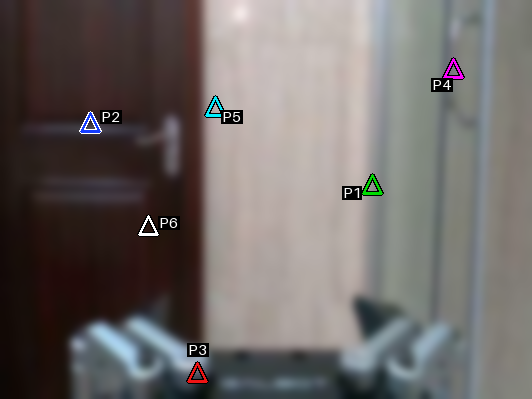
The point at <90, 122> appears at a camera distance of 124.1 centimetres.
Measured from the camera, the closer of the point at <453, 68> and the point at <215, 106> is the point at <453, 68>.
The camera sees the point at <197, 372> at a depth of 12.6 centimetres.
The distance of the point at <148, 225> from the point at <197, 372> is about 121.9 centimetres.
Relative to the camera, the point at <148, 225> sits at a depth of 128.5 centimetres.
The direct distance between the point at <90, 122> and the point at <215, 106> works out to 43.9 centimetres.
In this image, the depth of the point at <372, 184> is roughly 119.7 centimetres.
